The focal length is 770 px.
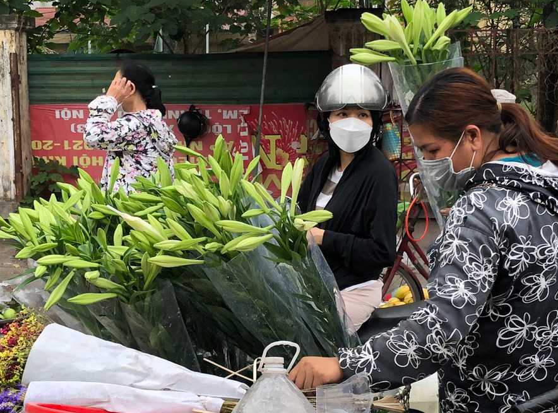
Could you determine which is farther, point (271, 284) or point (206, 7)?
point (206, 7)

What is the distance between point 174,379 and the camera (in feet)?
5.11

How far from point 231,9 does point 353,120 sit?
6.43 m

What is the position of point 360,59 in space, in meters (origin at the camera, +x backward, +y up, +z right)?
(-2.12, 0.40, 0.22)

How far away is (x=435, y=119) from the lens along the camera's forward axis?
1.73 metres

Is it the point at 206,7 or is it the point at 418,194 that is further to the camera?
the point at 206,7

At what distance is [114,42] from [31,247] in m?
7.87

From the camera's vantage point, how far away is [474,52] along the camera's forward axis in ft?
23.6

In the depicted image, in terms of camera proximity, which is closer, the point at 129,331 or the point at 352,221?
the point at 129,331

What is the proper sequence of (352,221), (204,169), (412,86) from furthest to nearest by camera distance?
(352,221) → (412,86) → (204,169)

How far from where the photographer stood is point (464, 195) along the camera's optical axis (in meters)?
1.67

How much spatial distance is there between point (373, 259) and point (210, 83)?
213 inches

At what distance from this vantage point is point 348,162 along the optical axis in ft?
9.84

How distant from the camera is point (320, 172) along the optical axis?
9.89ft

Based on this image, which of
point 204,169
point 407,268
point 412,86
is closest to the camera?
point 204,169

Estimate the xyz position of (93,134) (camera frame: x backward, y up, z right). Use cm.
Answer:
(-435, 40, -105)

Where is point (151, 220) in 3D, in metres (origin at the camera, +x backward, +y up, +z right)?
(-1.65, -0.03, -0.27)

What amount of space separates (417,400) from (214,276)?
1313mm

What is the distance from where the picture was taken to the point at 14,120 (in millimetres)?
7564

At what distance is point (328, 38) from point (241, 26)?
4.61ft

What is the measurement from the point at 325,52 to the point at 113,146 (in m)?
3.86

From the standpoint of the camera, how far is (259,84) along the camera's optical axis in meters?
7.86

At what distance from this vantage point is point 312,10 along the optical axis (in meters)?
10.6
